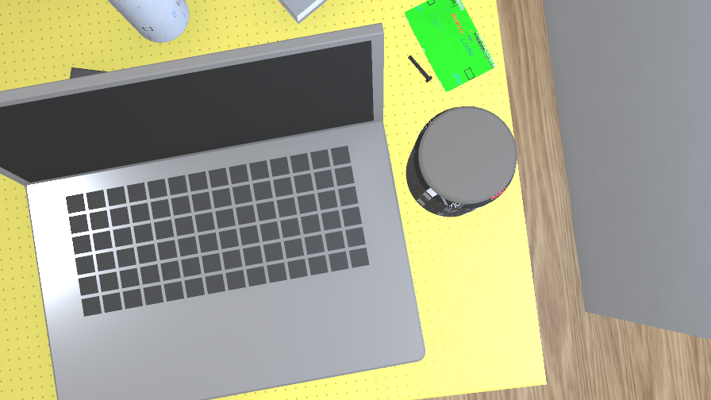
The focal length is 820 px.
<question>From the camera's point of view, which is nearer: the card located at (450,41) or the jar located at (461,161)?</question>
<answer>the jar</answer>
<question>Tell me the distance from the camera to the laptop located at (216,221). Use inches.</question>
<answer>29.5 inches</answer>
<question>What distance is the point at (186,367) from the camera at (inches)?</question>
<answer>29.1 inches</answer>
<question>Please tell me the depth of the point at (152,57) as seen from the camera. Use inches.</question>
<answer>30.5 inches</answer>
